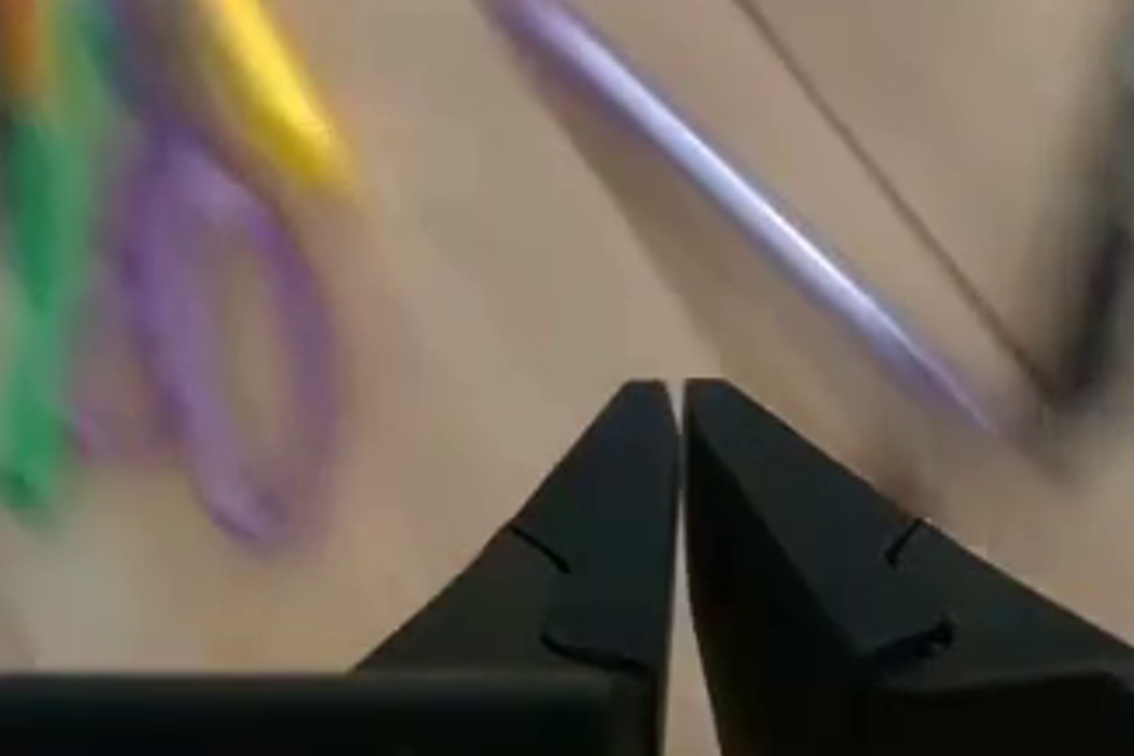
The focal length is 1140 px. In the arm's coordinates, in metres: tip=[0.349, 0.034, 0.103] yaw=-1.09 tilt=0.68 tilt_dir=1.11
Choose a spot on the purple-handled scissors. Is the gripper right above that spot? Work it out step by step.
Purple-handled scissors: pixel (187, 204)
Going straight down, the gripper lands at: (913, 451)
Offset right in the image ~ -0.170 m
Offset up in the image ~ 0.058 m
Image right, in the arm's axes = (cos(yaw), sin(yaw)) = (cos(-1.09), sin(-1.09)) = (0.462, -0.887)
Image up, in the arm's axes = (-sin(yaw), cos(yaw)) = (0.887, 0.462)
Move = offset right * image right + offset up * image up = -0.170 * (0.462, -0.887) + 0.058 * (0.887, 0.462) = (-0.027, 0.178) m
Goal = tip + move = (0.349, 0.034) + (-0.027, 0.178) = (0.322, 0.212) m
Length of the move = sqrt((-0.027)**2 + 0.178**2) = 0.180 m
Lined up (within 0.02 m)? 0.180 >= 0.02, so no
